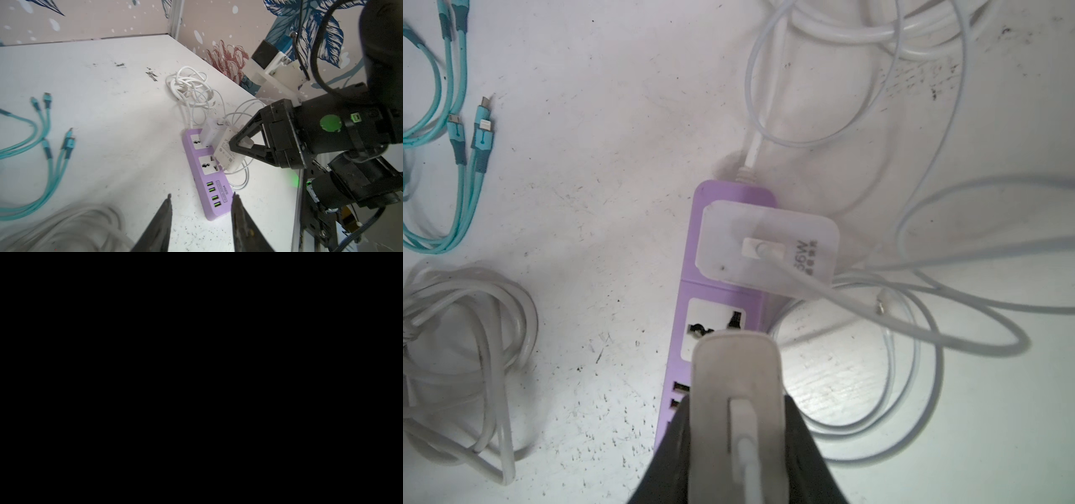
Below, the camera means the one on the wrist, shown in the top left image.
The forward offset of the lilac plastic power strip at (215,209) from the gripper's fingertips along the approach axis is 0.080 meters.
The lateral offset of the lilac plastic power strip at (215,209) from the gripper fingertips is 0.024 meters right.
